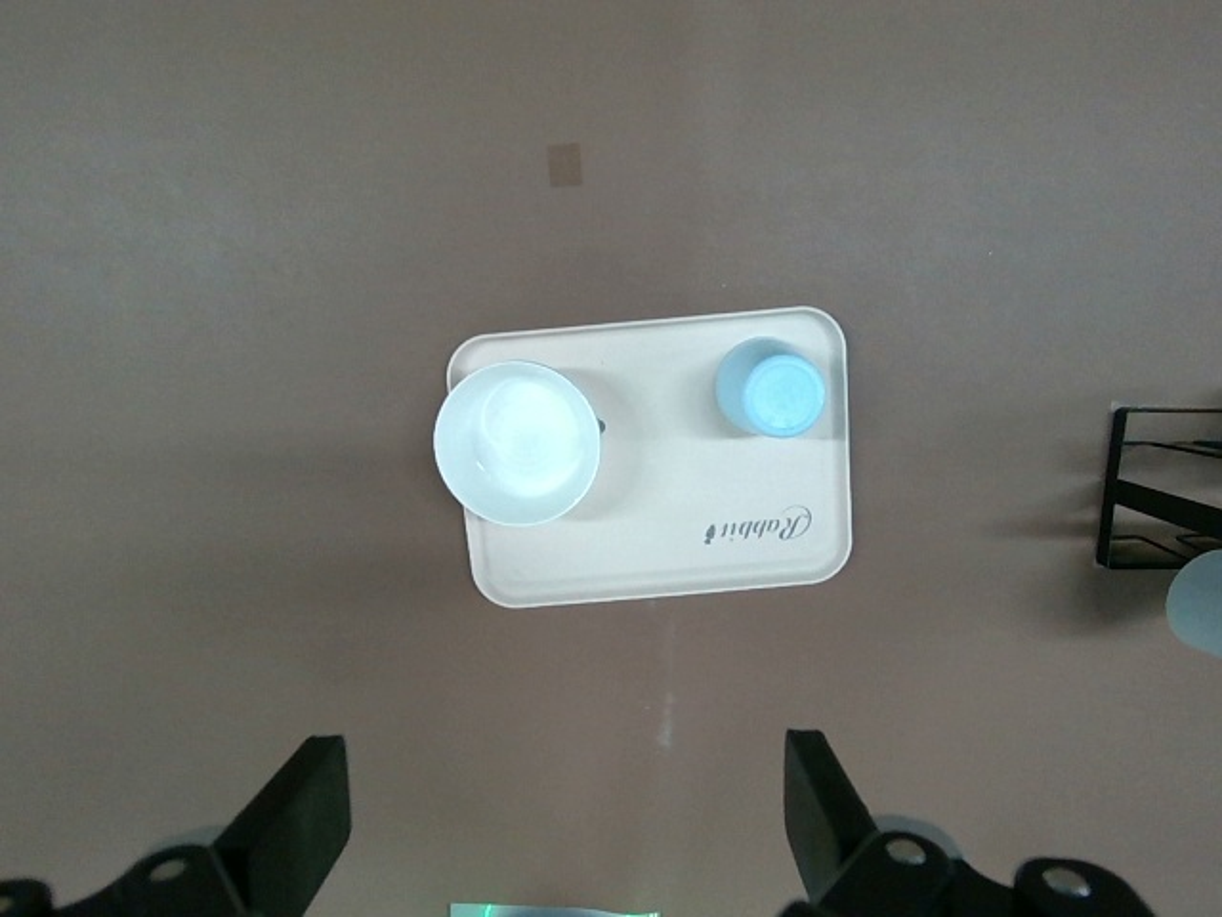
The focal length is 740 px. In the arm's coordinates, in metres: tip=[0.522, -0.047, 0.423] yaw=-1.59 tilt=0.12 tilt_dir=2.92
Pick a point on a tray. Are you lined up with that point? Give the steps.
Tray: pixel (650, 554)
Where the gripper would land: (616, 433)
Offset right in the picture ≈ 0.025 m
Offset up in the picture ≈ -0.101 m
Picture right, in the arm's axes = (cos(yaw), sin(yaw)) = (cos(-1.59), sin(-1.59)) = (-0.019, -1.000)
Picture up, in the arm's axes = (-sin(yaw), cos(yaw)) = (1.000, -0.019)
Move = offset right × picture right + offset up × picture up = 0.025 × (-0.019, -1.000) + (-0.101) × (1.000, -0.019) = (-0.101, -0.023) m
New position = tip + move = (0.522, -0.047) + (-0.101, -0.023) = (0.421, -0.070) m
Length of the move = √((-0.101)² + (-0.023)²) = 0.104 m
Lined up (within 0.02 m)? 0.104 ≥ 0.02, so no
